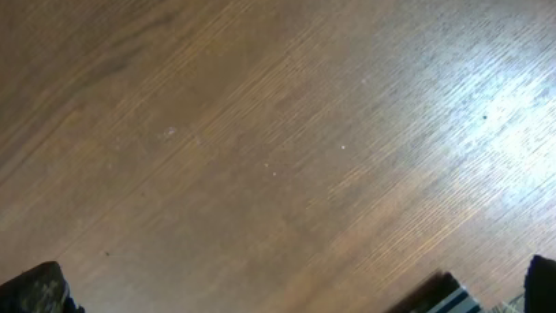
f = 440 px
In this photo, of point <477, 129> and point <129, 2>, the more distant one is point <477, 129>.
The distance between the lens and point <241, 129> is 35 centimetres.
The camera's distance to point <310, 7> comes out to 32 centimetres.
The estimated distance from point <129, 2> to point <63, 97> is 9 centimetres.
The camera is separated from point <63, 97> by 33 centimetres.
